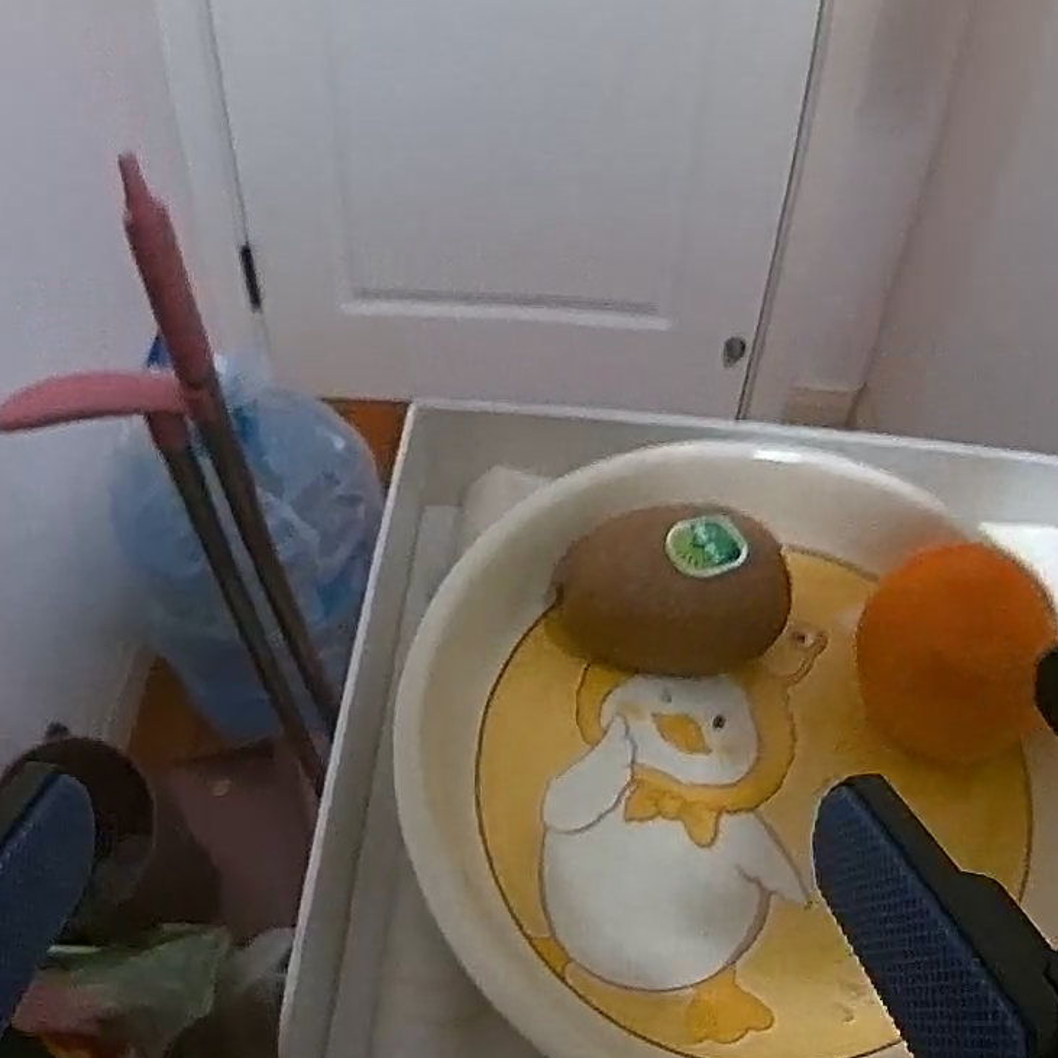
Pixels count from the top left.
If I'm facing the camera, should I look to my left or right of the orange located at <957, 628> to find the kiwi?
right
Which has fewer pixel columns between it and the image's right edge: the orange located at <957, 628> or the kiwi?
the orange
